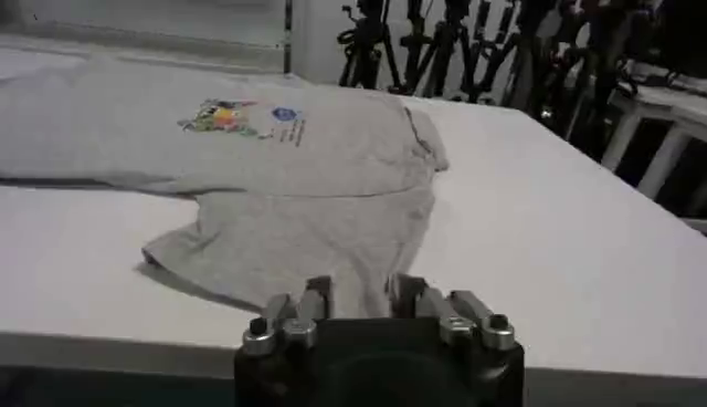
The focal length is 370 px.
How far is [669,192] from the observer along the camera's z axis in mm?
1535

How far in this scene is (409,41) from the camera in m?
1.167
